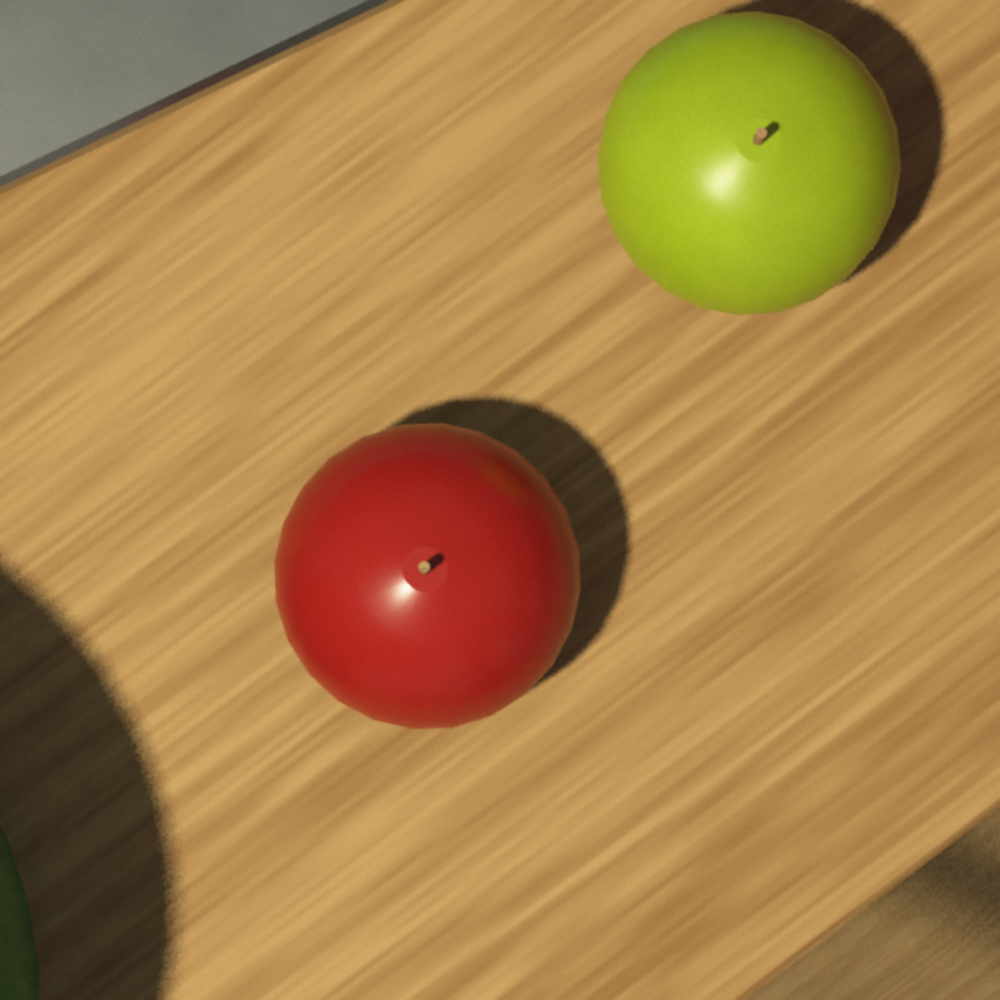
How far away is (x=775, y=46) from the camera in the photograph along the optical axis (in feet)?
2.81

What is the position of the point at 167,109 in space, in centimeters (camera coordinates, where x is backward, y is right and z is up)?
(-90.6, -8.2, 9.6)

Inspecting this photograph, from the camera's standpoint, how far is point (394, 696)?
0.85 m

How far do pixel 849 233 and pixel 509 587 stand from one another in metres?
0.12

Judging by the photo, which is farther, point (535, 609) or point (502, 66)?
point (502, 66)

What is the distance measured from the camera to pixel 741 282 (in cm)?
86.0

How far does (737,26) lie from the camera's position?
861 mm

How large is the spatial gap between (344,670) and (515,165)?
0.14 meters

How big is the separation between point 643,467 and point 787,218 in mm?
87

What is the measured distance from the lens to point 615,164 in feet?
2.83

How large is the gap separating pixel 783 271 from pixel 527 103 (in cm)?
9.4

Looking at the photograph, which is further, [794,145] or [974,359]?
[974,359]

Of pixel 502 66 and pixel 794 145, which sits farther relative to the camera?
pixel 502 66

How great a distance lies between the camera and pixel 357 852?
90.1 cm

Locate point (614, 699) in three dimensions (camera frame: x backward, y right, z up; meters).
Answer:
(-0.904, 0.028, -0.049)

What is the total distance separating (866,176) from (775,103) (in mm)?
28

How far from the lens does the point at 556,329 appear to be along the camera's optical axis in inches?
35.83

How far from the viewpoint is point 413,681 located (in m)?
0.85

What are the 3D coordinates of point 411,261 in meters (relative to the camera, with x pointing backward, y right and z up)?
(-0.911, -0.022, 0.059)

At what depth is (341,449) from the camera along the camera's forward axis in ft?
2.98

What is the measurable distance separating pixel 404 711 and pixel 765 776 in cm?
10.1
